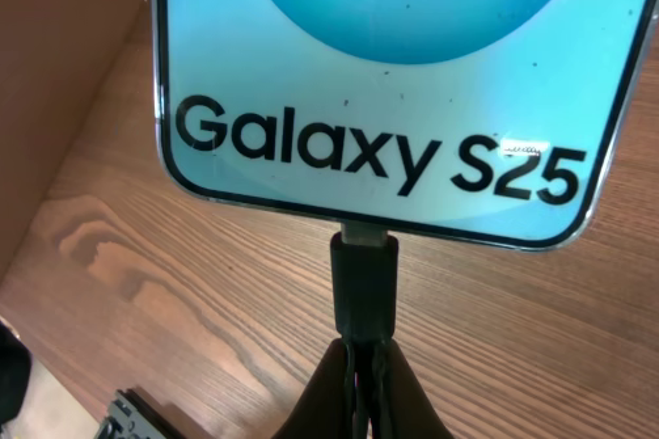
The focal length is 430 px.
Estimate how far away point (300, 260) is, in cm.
46.2
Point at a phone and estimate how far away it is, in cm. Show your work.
Position in the image: (393, 97)
Opposite edges: (156, 108), (625, 108)
Size in the image = 625 - 156 = 469 px
Actual size ≈ 7.7 cm
Distance from the camera = focal length * actual size / size in the image = 430 * 7.7 / 469 = 7.1 cm
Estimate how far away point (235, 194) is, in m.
0.076
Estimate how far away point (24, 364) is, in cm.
184.8
